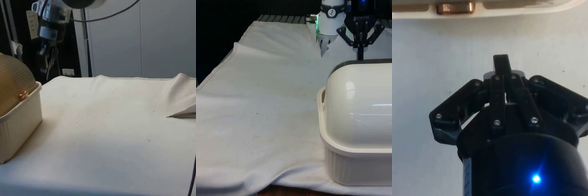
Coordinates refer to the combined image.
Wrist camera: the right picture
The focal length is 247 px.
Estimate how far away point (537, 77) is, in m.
0.190
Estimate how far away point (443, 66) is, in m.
0.455
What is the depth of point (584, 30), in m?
0.412
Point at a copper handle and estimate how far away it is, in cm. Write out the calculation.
Pixel: (456, 7)
Endpoints: (436, 9), (474, 7)
Span in the image = sqrt((474 - 436)^2 + (9 - 7)^2) = 38 px
Actual span ≈ 4.4 cm
Distance = focal length * actual span / span in the image = 247 * 4.4 / 38 = 28.6 cm
